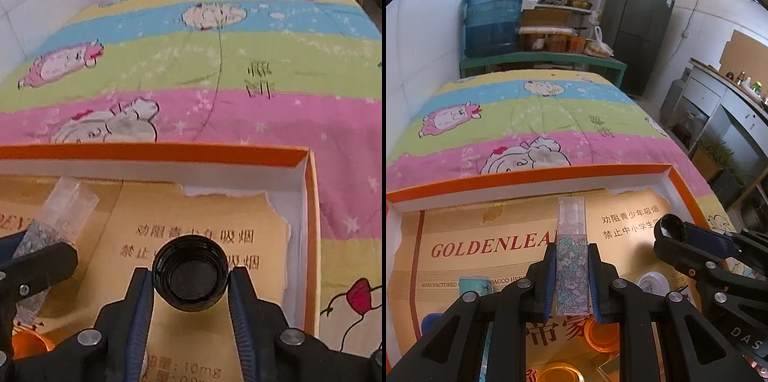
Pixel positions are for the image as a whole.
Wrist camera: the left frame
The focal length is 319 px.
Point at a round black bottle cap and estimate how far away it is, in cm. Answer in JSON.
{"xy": [191, 273], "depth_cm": 12.7}
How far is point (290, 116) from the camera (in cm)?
22.3
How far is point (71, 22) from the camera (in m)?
0.485
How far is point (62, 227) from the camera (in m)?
0.158
